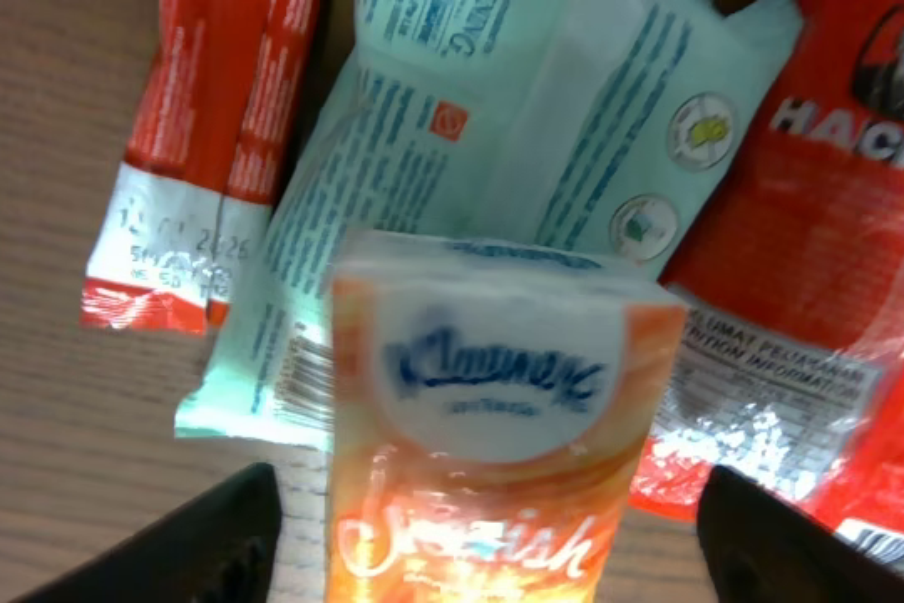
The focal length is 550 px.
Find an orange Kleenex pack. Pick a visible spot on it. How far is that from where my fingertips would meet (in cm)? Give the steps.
Where the fingertips would meet: pixel (478, 494), depth: about 9.5 cm
Orange Kleenex pack: pixel (504, 340), depth: about 7.4 cm
Forward = object depth - fingertip depth = 7.4 - 9.5 = -2.1 cm
Right of the fingertips: about 0.4 cm
Down from the fingertips: about -2.8 cm
Total distance = sqrt(forward^2 + right^2 + down^2) = sqrt((-2.1)^2 + 0.4^2 + (-2.8)^2) = 3.5 cm
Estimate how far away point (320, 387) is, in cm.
10.6
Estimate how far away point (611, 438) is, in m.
0.081
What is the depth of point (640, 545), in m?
0.152
